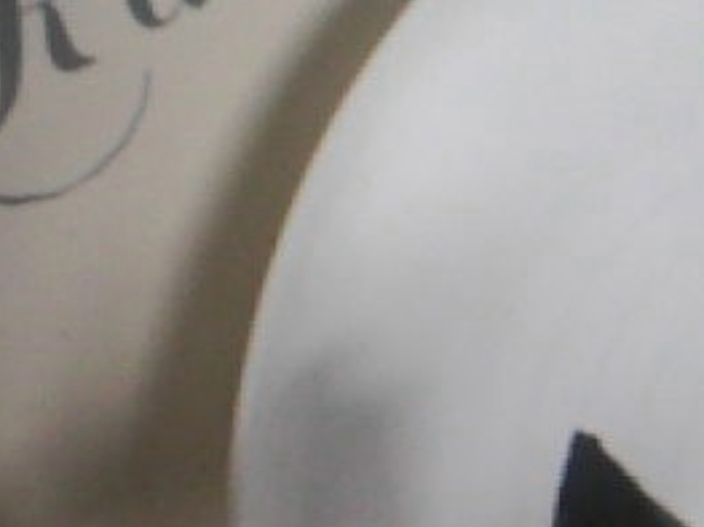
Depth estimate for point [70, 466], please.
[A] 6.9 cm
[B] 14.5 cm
B
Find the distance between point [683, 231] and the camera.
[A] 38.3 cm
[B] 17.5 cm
B
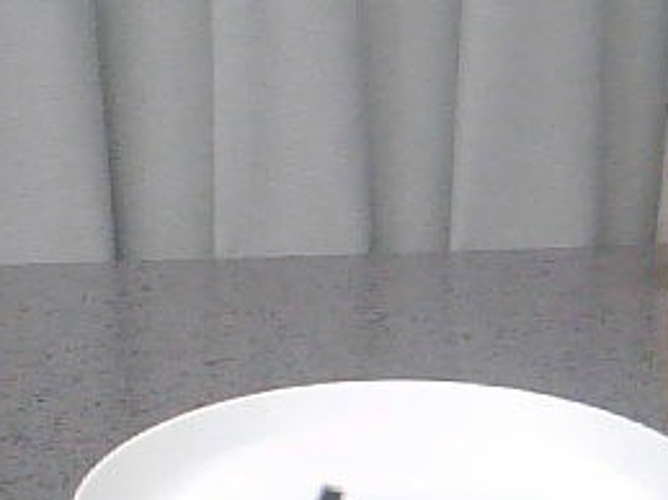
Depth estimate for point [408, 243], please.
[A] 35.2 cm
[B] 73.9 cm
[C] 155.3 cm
B
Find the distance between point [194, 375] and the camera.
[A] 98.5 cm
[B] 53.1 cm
B
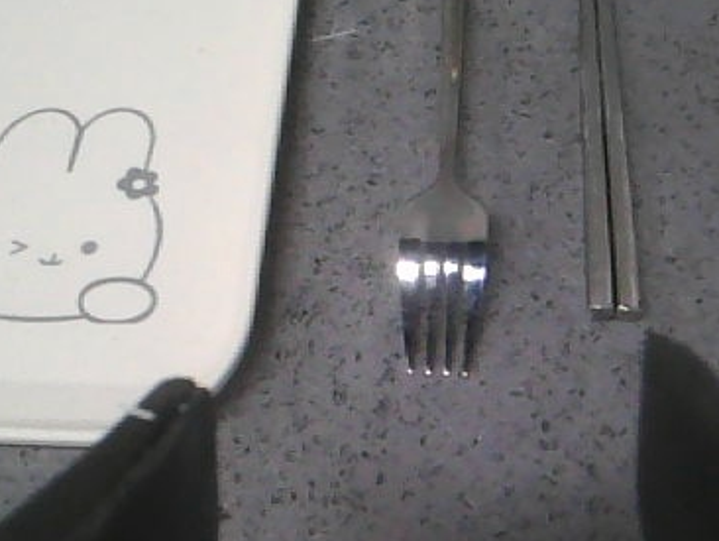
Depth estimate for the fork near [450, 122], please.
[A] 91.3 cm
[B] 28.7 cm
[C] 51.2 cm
B
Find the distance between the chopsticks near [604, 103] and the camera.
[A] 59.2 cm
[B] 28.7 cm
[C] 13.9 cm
B
